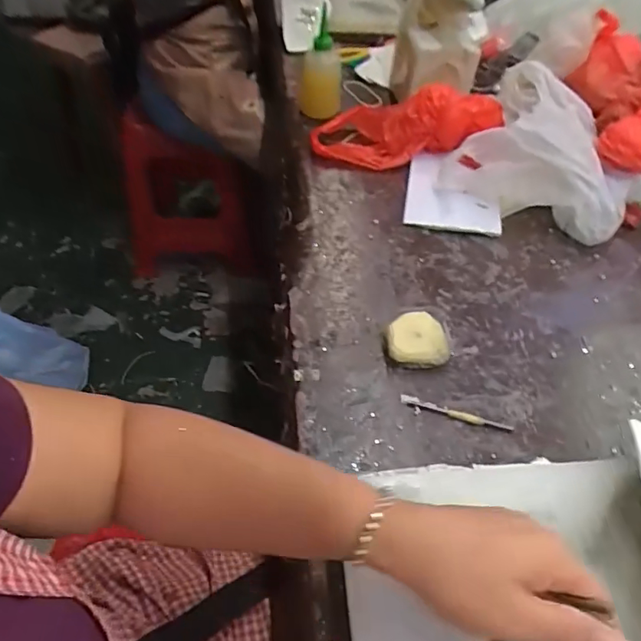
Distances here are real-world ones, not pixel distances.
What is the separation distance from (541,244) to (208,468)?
1.776ft

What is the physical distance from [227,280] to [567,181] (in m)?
1.094

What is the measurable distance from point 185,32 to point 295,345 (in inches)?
39.91

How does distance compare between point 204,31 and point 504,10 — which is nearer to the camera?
point 504,10

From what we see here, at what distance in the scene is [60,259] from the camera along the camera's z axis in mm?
1628

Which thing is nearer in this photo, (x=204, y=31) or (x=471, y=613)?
(x=471, y=613)

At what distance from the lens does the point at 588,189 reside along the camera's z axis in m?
0.616

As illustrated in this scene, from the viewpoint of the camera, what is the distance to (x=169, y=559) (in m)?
0.540

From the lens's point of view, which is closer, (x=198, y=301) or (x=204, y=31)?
(x=204, y=31)

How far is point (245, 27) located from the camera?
118.7cm

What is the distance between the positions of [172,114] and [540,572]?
4.095ft

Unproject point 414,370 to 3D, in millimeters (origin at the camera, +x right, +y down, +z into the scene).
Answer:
(96, 52, 516)

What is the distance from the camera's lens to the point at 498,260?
0.636 metres

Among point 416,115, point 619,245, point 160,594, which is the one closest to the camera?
point 160,594

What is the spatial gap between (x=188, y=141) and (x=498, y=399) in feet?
3.530

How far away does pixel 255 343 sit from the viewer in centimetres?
140.0

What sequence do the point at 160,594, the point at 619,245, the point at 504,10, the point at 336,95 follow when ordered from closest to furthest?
the point at 160,594 → the point at 619,245 → the point at 336,95 → the point at 504,10

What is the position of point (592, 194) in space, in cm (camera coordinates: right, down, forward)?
(33.5, -15.5, 61.9)

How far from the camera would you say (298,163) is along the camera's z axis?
782 mm

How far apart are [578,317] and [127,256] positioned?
1.452m

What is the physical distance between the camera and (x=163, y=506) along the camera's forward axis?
330 millimetres

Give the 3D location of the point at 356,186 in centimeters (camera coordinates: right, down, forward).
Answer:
(5.3, -19.3, 72.6)

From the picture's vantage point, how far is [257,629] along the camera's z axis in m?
0.470
